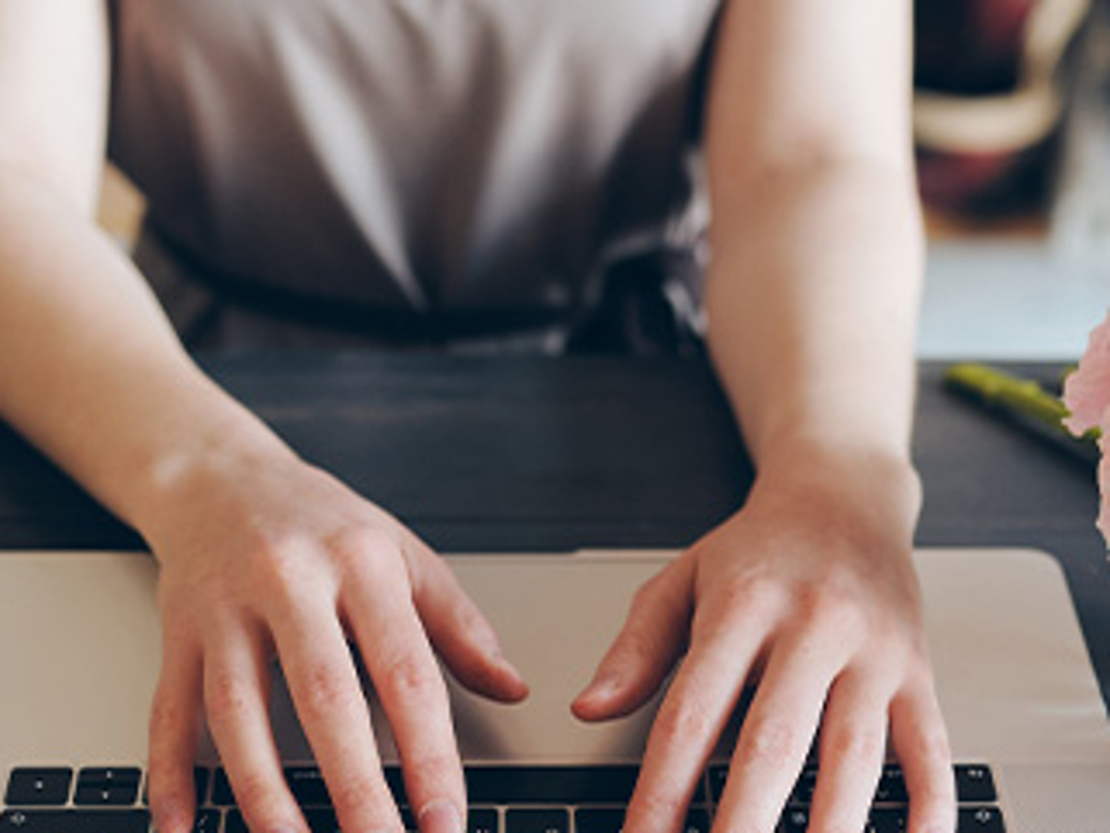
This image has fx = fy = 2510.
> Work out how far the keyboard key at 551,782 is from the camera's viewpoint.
From the viewpoint of this photo, the keyboard key at 551,782 is 71.4 cm away.
